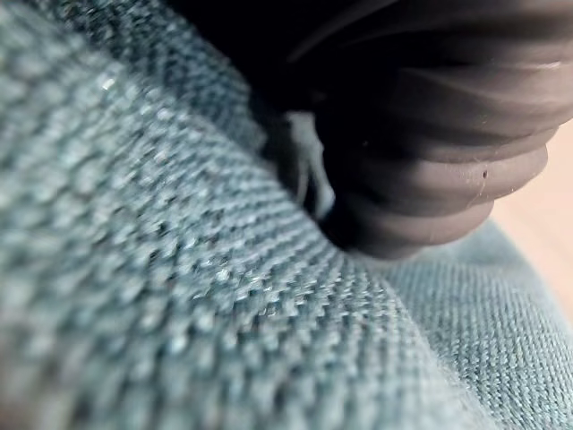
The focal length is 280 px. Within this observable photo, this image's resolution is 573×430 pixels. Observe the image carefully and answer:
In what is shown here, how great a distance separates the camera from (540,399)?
74mm

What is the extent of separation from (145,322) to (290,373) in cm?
3.4

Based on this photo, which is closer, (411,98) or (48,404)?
(48,404)

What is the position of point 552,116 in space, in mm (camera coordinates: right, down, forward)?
(60, -26, 65)

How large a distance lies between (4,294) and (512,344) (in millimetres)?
116

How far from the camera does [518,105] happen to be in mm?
63

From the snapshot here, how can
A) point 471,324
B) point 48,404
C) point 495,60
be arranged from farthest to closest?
point 471,324, point 495,60, point 48,404

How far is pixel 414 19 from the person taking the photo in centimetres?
5.9

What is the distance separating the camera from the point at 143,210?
0.047 meters

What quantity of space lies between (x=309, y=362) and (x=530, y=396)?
2.48 inches

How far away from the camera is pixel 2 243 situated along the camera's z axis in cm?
4.4

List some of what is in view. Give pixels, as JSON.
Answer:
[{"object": "blue weave", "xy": [179, 296]}]

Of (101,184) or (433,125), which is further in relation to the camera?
(433,125)

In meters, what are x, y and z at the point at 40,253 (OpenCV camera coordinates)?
(-0.039, 0.003, 0.044)

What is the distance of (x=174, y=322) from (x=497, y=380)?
3.35 inches

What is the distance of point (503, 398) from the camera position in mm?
73

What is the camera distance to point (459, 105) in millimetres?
65

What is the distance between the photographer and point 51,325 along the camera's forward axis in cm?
3.1
